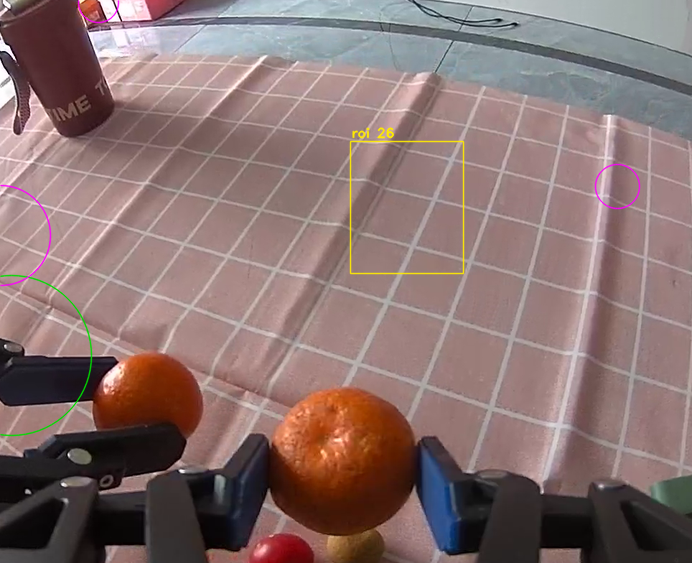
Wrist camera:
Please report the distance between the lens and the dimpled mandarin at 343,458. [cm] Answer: 11.9cm
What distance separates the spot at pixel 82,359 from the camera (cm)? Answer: 17.6cm
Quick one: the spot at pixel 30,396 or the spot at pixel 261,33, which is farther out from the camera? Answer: the spot at pixel 261,33
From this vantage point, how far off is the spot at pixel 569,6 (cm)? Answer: 129.7cm
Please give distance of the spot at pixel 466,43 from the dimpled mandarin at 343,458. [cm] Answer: 137.6cm
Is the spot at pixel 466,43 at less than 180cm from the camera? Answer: yes
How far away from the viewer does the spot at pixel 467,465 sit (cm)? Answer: 25.0cm
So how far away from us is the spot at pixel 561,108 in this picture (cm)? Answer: 42.3cm
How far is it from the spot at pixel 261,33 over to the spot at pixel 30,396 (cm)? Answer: 149.4cm
